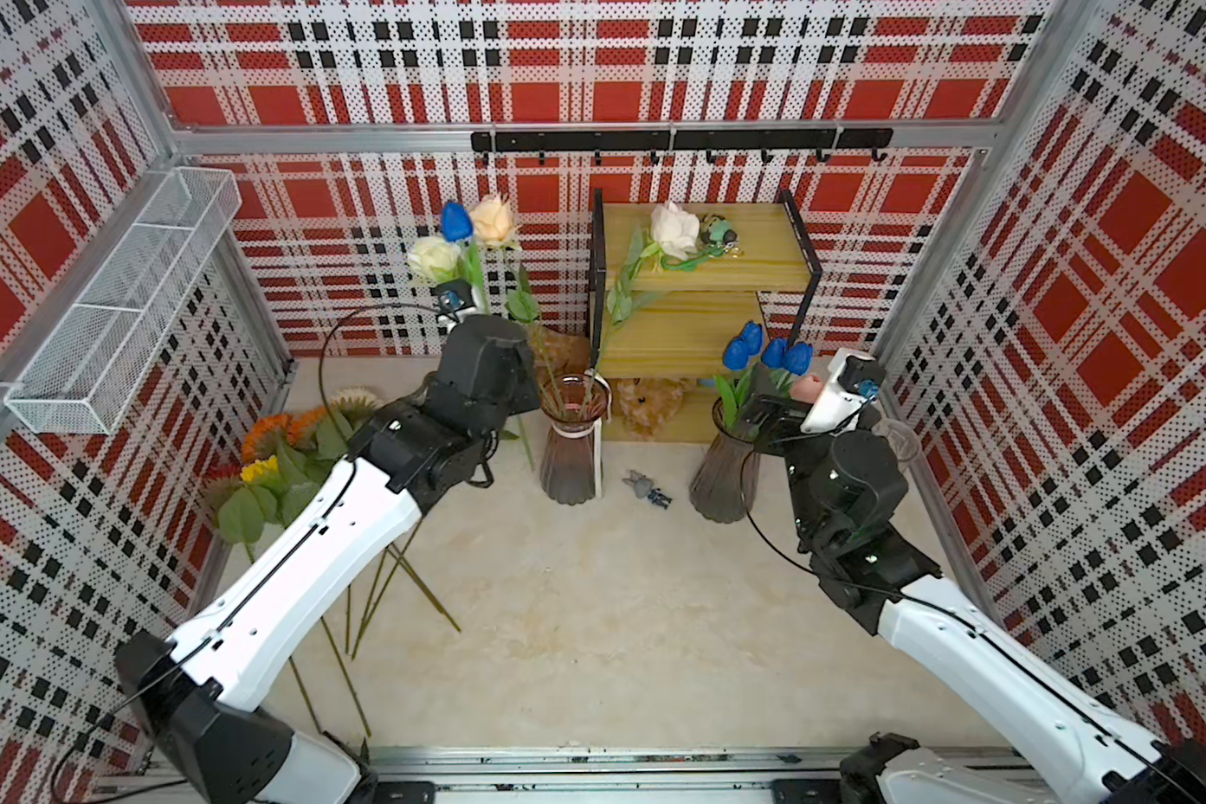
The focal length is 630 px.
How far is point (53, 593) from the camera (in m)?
0.715
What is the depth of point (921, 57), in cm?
85.2
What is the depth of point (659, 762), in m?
0.823
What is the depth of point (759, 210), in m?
1.019
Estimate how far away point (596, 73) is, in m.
0.865
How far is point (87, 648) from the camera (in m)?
0.765
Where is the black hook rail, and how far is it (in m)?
(823, 140), 0.908 m
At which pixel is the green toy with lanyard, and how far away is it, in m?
(717, 238), 0.895 m
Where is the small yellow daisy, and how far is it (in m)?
(245, 475), 1.008 m
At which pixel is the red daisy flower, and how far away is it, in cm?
(217, 482), 100.8 cm
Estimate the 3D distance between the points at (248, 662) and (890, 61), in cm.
101.6
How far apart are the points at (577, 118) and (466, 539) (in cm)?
65.1
